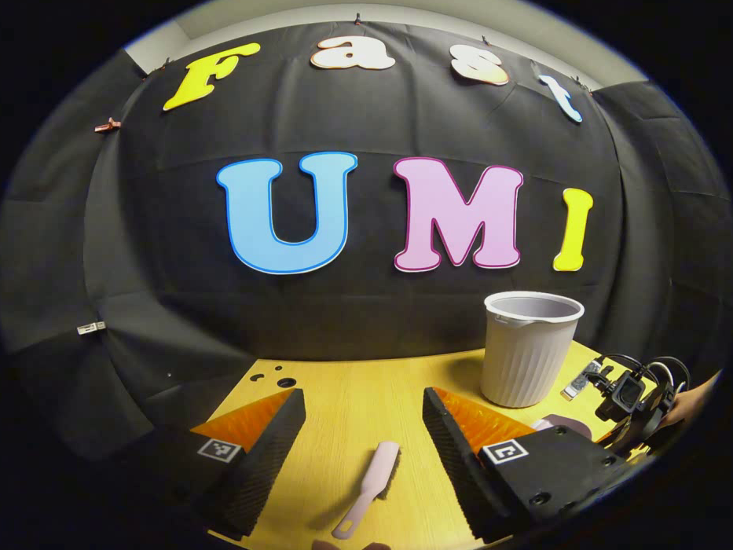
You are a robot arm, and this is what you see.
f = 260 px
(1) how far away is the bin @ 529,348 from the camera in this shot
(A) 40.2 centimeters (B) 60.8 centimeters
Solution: A
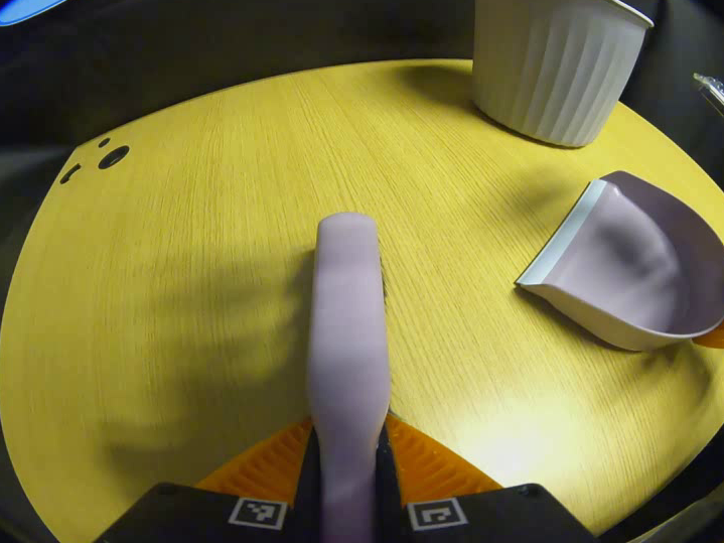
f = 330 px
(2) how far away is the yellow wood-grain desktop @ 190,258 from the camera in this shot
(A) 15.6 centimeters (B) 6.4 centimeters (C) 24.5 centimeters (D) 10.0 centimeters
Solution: C
